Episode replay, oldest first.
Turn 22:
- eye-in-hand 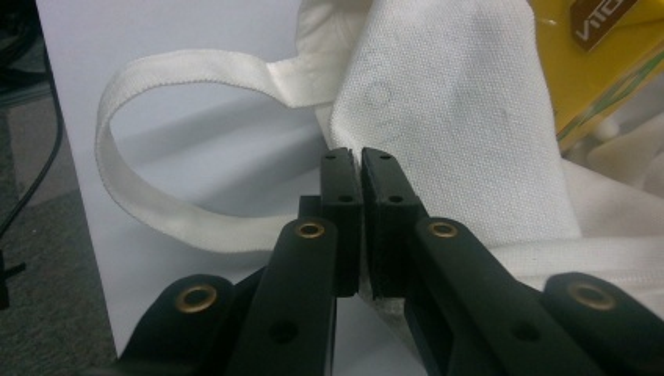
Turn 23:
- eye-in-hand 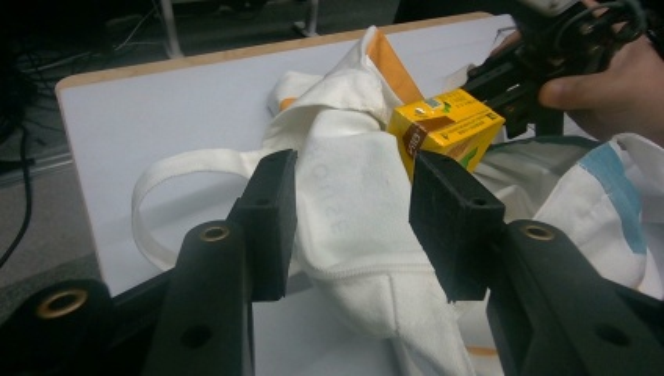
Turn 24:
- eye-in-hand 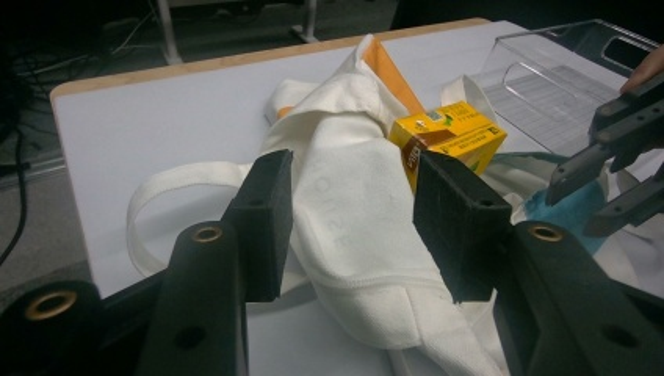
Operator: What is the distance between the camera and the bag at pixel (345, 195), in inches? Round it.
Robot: 7 inches
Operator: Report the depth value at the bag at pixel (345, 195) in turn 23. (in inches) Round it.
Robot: 7 inches
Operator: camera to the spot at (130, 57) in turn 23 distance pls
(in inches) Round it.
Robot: 63 inches
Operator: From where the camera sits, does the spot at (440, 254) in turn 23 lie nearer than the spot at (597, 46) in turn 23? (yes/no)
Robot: Yes
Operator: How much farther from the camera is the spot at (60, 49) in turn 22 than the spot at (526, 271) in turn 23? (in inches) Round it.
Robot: 6 inches
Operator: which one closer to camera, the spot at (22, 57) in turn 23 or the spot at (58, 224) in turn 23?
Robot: The spot at (58, 224) in turn 23
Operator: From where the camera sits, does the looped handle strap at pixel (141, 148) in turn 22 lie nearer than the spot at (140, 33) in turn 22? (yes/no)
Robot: Yes
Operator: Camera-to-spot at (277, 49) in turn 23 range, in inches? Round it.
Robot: 19 inches
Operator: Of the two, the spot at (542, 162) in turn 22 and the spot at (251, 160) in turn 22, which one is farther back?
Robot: The spot at (251, 160) in turn 22
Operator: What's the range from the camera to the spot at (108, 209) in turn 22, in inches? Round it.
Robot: 7 inches
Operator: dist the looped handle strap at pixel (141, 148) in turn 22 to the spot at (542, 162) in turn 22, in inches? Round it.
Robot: 8 inches
